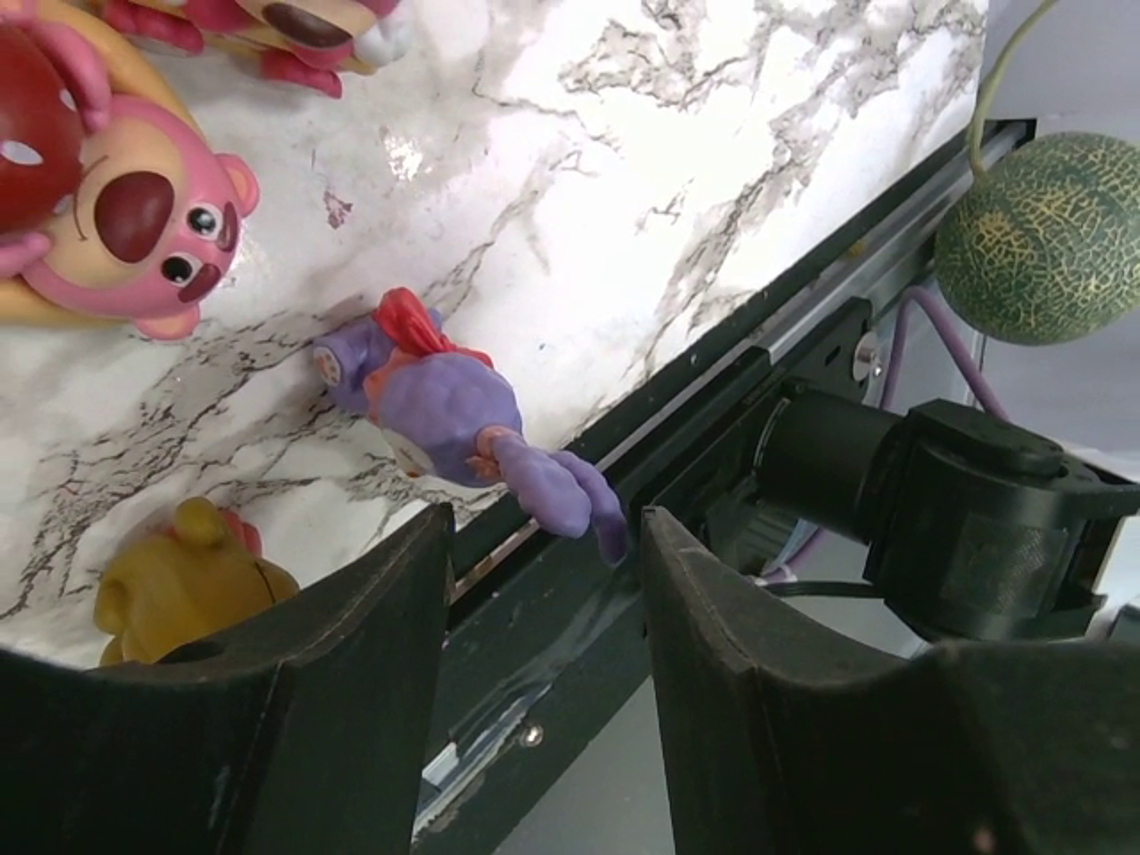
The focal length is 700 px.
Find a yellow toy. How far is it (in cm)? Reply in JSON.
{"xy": [191, 579], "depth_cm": 13.6}
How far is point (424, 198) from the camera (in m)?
0.183
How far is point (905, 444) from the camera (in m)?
0.288
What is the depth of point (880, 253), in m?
0.402
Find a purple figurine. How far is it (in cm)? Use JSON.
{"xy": [446, 410], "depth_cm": 15.0}
